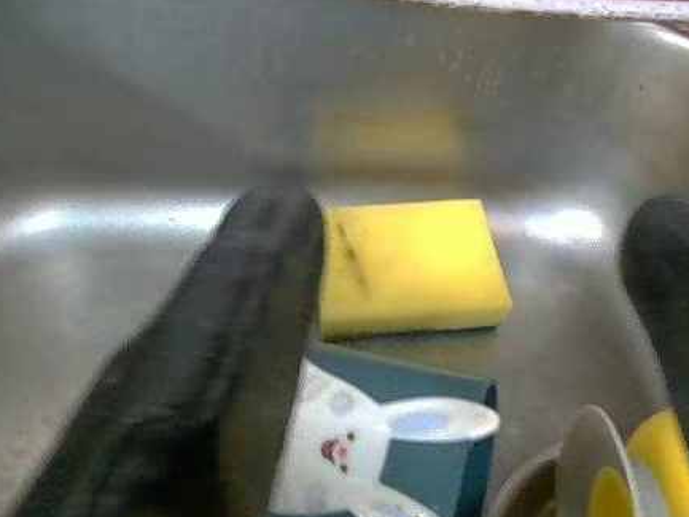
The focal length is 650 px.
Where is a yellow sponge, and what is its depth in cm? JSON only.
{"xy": [411, 263], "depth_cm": 32.3}
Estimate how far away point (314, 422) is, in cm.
21.2
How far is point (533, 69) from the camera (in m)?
0.32
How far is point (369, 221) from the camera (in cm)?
33.2
